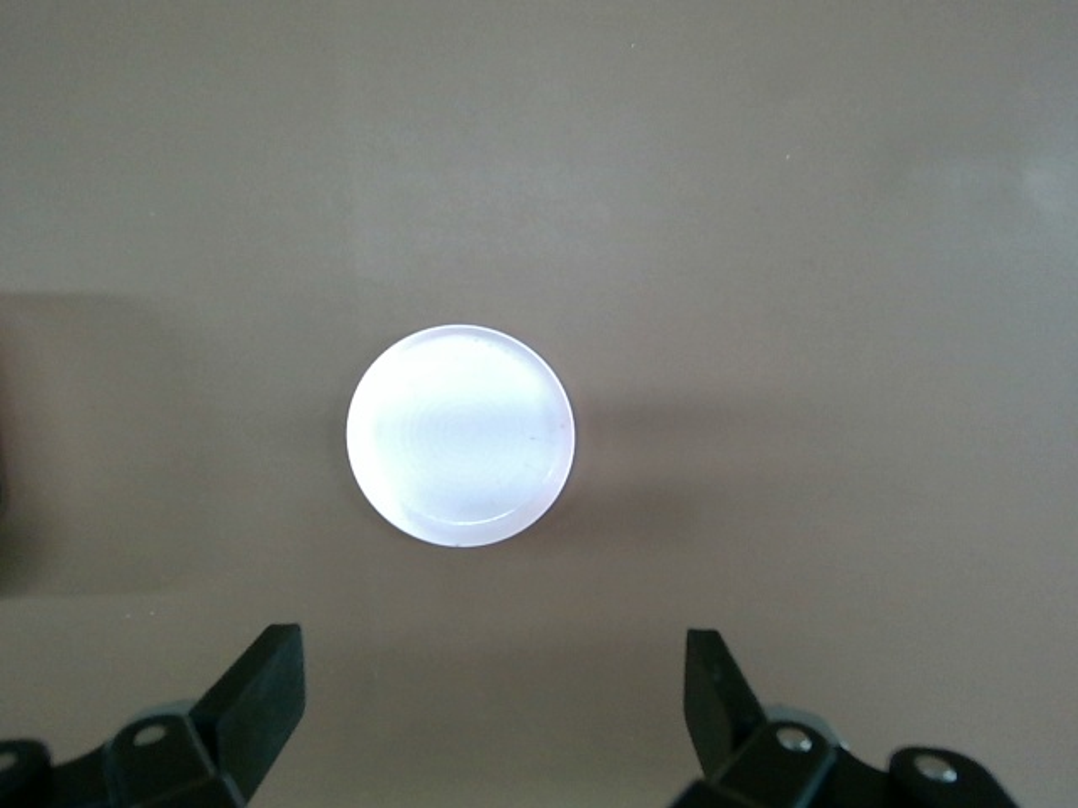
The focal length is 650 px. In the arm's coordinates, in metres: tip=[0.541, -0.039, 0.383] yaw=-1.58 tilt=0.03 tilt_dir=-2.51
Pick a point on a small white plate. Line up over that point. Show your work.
Small white plate: pixel (462, 436)
Where the gripper would land: (517, 415)
Error right in the picture ≈ -0.047 m
Error up in the picture ≈ -0.017 m
Picture right, in the arm's axes = (cos(yaw), sin(yaw)) = (cos(-1.58), sin(-1.58)) = (-0.009, -1.000)
Picture up, in the arm's axes = (-sin(yaw), cos(yaw)) = (1.000, -0.009)
Move = error right · picture right + error up · picture up = -0.047 · (-0.009, -1.000) + (-0.017) · (1.000, -0.009) = (-0.017, 0.047) m
Target = tip + move = (0.541, -0.039) + (-0.017, 0.047) = (0.524, 0.008) m
Distance to move = √((-0.017)² + 0.047²) = 0.050 m
Lined up before the move (within 0.02 m)? 0.050 ≥ 0.02, so no
